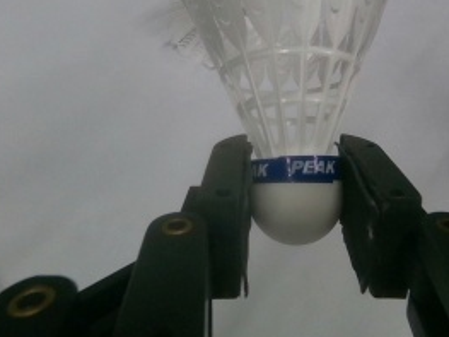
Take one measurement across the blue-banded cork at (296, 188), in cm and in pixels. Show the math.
Physical span ≈ 2.3 cm
Endpoints: (296, 156), (296, 243)
Span in the image = 243 - 156 = 87 px
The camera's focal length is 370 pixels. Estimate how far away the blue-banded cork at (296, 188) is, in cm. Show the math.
Depth = focal length × physical span / span in the image = 370 × 2.3 / 87 = 9.8 cm
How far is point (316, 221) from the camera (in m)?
0.092
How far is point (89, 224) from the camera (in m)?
0.230
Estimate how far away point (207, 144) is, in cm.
26.9
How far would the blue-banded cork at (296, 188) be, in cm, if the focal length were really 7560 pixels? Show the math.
Depth = focal length × physical span / span in the image = 7560 × 2.3 / 87 = 199.9 cm
